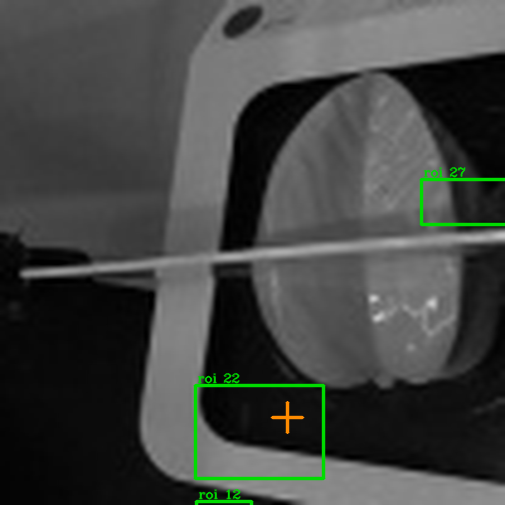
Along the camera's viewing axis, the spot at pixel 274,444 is 8.5 in out.
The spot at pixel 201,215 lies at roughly 9.4 in from the camera.
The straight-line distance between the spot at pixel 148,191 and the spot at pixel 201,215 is 2.7 in.
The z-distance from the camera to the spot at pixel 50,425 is 12.4 in.
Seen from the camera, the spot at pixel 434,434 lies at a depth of 7.6 in.
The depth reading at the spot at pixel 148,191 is 12.0 in.
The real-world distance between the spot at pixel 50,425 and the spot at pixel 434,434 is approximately 6.2 in.
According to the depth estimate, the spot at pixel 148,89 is 12.3 in from the camera.
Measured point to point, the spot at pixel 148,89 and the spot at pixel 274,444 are 6.2 in apart.
